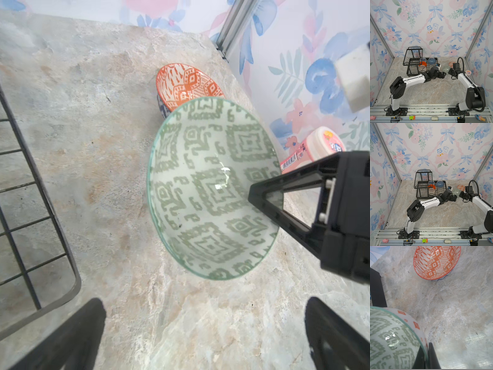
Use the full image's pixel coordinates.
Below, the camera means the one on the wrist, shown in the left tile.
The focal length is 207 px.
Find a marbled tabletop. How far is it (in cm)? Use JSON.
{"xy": [92, 128], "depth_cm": 27.4}
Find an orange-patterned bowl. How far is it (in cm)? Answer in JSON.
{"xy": [186, 83], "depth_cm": 34.5}
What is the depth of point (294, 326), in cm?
29.0
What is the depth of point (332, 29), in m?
0.39
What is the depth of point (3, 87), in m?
0.24
